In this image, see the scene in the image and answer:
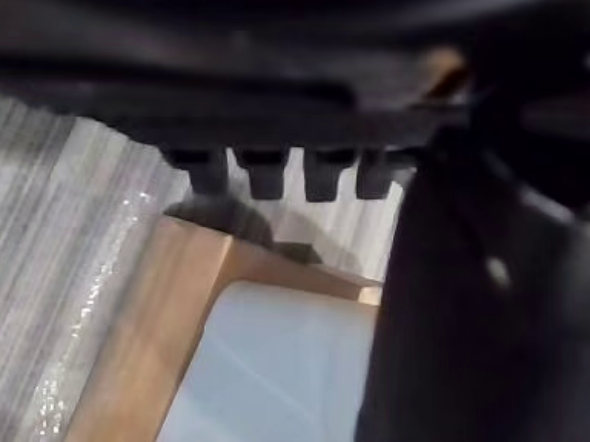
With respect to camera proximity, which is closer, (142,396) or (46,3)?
(46,3)

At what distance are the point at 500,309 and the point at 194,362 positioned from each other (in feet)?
1.868

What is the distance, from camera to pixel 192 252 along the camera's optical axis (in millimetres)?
641

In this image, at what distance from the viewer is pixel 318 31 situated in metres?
0.048

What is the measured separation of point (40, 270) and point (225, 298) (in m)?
0.279

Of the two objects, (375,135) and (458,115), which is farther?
(375,135)

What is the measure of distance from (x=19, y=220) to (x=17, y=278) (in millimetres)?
81

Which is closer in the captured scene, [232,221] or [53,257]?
[53,257]

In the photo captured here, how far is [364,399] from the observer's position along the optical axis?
70 mm

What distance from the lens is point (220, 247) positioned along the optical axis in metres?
0.608

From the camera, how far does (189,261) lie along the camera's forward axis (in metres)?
0.638

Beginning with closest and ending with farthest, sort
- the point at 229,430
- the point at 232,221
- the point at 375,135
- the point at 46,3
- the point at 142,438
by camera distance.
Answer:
the point at 46,3, the point at 375,135, the point at 229,430, the point at 142,438, the point at 232,221

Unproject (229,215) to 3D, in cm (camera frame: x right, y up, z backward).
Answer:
(-12.2, 0.8, -85.4)

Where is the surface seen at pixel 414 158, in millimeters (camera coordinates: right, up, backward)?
(30, 16, -116)

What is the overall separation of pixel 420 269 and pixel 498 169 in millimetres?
15

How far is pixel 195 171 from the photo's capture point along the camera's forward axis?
5.42 inches

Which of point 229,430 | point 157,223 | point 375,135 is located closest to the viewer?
point 375,135

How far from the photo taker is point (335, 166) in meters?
0.133

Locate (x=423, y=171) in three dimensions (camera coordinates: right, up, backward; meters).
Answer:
(0.017, 0.006, -0.059)

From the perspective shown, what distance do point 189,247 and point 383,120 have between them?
60.3 centimetres

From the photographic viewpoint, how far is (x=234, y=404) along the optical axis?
488 mm

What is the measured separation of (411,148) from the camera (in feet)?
0.354

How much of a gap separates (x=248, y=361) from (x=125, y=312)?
0.305 m
